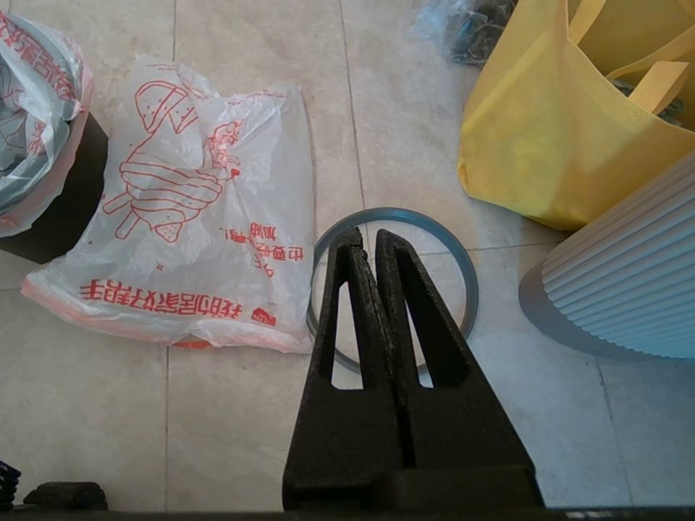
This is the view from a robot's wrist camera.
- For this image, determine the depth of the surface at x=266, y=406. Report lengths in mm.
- I'd estimate 640 mm.
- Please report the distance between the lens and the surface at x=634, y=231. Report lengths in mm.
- Maybe 432 mm.
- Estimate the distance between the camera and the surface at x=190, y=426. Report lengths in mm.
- It's about 629 mm away.
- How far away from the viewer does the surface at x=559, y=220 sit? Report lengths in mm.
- Around 637 mm.
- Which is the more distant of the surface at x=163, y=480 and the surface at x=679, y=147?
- Looks like the surface at x=163, y=480.
